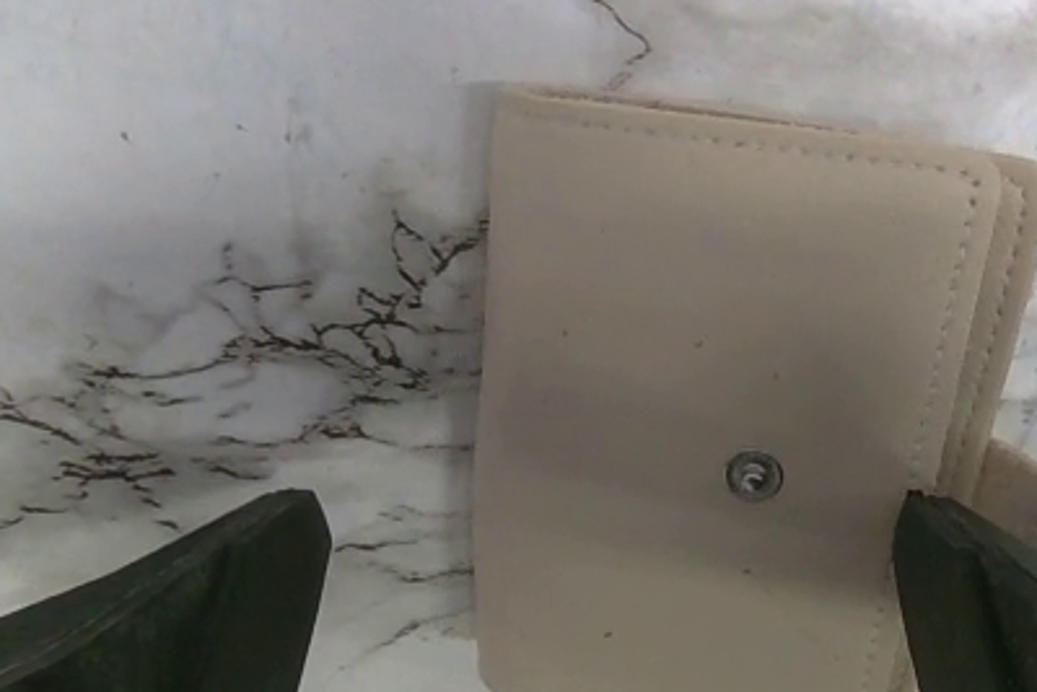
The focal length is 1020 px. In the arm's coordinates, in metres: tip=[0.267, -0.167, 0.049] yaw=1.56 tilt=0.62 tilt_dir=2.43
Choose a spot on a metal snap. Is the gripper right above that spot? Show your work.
Metal snap: pixel (763, 478)
Where the gripper would land: (577, 483)
Offset right in the image ~ 0.024 m
Offset up in the image ~ 0.003 m
Image right, in the arm's axes = (cos(yaw), sin(yaw)) = (cos(1.56), sin(1.56)) = (0.011, 1.000)
Image up, in the arm's axes = (-sin(yaw), cos(yaw)) = (-1.000, 0.011)
Move = offset right * image right + offset up * image up = 0.024 * (0.011, 1.000) + 0.003 * (-1.000, 0.011) = (-0.003, 0.024) m
Target = tip + move = (0.267, -0.167) + (-0.003, 0.024) = (0.264, -0.143) m
Length of the move = sqrt((-0.003)**2 + 0.024**2) = 0.024 m
Lined up (within 0.02 m)? 0.024 >= 0.02, so no
